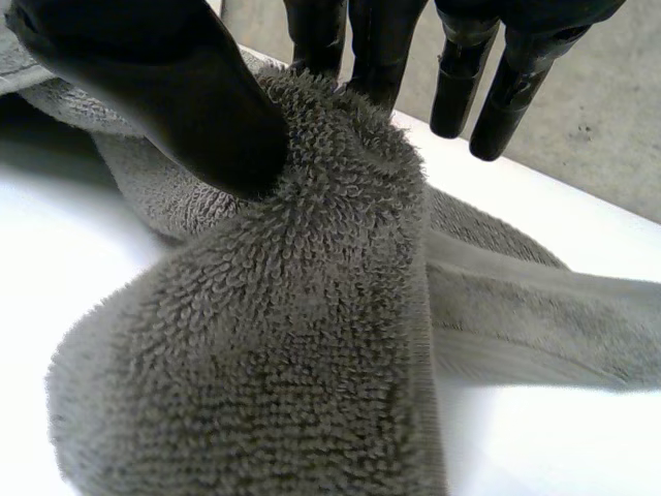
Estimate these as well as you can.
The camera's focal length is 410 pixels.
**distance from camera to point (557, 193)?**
54.8 cm

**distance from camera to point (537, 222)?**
47.1 cm

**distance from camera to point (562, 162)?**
58.3 cm

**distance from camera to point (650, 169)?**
52.4 cm

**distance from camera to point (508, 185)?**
53.6 cm

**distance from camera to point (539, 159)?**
60.0 cm

